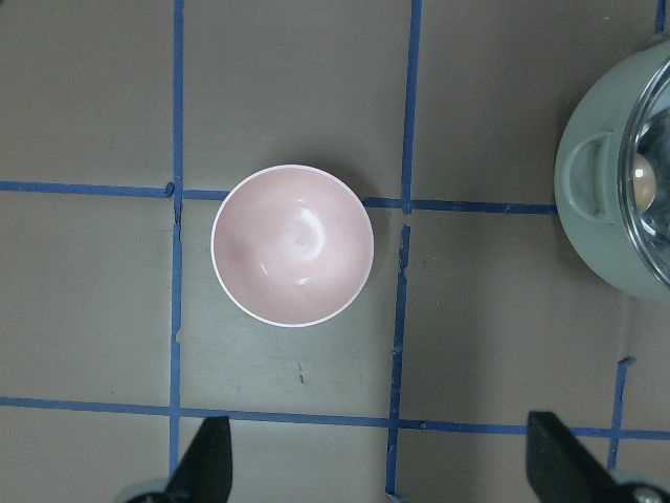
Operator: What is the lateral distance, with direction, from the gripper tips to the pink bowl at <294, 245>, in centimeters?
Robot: 5.8 centimeters to the left
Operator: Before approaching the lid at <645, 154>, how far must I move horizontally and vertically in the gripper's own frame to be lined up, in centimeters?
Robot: 27.4 centimeters to the right; 11.8 centimeters up
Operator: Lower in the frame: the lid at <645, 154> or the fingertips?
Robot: the fingertips
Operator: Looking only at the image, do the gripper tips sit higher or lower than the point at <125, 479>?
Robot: higher
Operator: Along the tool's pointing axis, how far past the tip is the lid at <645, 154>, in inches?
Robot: 11.9 inches
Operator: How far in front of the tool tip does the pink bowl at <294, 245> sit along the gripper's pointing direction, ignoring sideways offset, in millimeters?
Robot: 349 millimeters
